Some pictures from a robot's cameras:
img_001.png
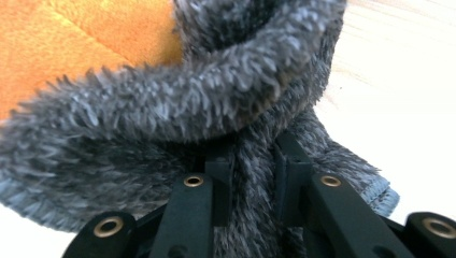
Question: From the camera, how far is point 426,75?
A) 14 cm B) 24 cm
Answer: A

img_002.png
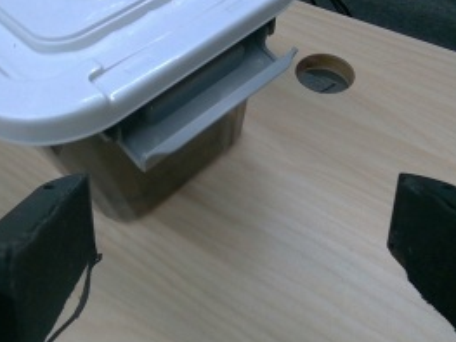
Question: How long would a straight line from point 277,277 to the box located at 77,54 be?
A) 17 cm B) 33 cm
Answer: A

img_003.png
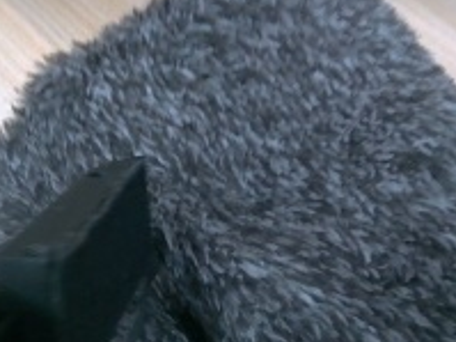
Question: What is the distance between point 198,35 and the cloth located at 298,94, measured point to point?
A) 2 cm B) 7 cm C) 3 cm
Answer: C

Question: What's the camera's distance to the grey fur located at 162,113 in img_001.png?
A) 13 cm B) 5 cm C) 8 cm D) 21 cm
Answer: C

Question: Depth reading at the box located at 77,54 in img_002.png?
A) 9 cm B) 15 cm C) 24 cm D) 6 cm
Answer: B

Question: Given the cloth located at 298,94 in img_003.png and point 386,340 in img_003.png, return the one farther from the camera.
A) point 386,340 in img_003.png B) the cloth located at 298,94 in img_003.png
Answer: B

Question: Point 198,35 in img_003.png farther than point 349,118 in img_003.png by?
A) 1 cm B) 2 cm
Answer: B

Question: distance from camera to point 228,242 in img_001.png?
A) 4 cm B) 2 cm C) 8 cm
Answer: C

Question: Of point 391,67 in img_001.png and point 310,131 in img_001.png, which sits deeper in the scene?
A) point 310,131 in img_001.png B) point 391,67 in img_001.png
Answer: B

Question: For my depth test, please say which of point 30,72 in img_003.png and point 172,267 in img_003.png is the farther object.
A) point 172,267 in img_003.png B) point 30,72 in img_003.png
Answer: B

